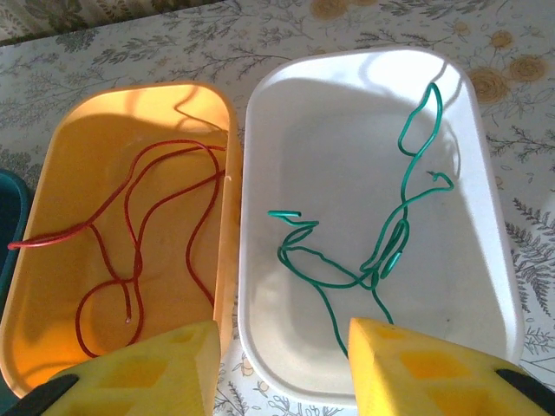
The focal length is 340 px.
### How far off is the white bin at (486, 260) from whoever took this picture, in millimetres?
213

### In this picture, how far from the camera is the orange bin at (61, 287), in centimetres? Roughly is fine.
28

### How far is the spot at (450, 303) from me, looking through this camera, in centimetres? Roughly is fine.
25

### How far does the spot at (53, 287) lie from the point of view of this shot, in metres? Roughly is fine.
0.27

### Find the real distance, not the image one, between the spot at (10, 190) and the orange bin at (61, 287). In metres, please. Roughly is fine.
0.11

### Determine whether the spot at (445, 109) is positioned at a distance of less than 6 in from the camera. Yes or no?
No.

